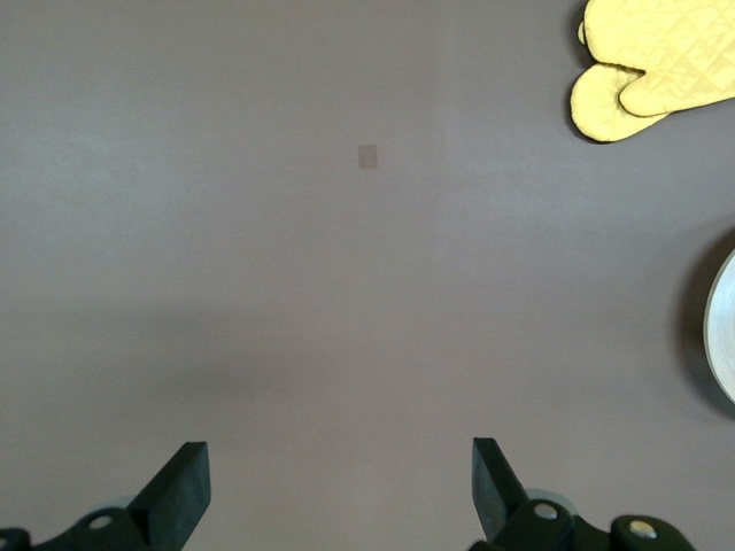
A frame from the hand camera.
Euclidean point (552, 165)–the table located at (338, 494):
53.4 centimetres
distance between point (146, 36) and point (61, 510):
64.9 centimetres
